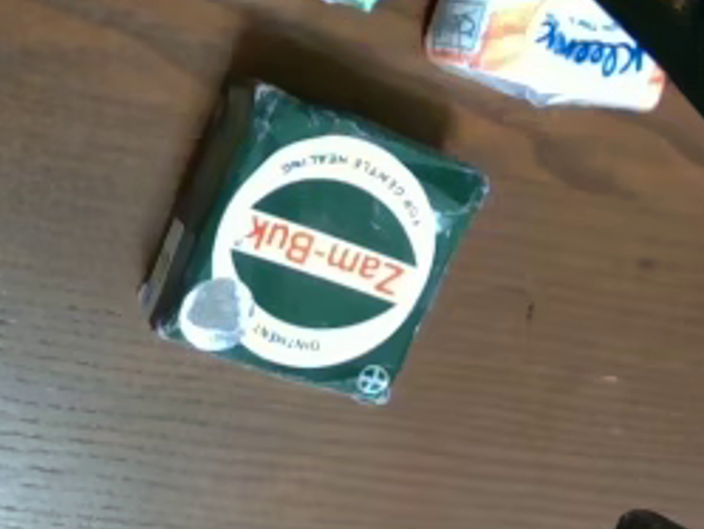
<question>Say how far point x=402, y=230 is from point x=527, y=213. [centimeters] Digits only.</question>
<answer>6.0</answer>
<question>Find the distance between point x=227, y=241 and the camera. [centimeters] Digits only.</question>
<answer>20.1</answer>
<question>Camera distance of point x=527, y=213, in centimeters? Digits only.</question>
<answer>26.7</answer>
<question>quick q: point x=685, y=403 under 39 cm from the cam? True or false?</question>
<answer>True.</answer>
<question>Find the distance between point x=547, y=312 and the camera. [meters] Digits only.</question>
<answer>0.279</answer>
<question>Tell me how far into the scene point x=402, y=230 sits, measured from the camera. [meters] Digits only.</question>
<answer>0.220</answer>
